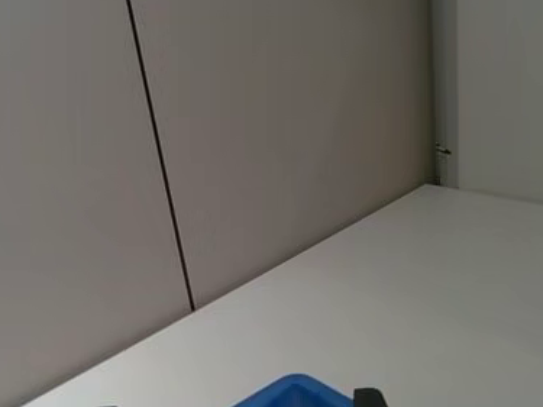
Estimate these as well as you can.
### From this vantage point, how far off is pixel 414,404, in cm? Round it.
about 42 cm

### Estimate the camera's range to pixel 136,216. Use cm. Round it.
about 52 cm

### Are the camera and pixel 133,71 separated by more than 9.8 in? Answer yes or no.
yes

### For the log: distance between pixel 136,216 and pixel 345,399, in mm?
about 274 mm

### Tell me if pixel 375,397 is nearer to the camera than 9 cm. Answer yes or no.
no

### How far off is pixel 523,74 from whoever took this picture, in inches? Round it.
about 27 in

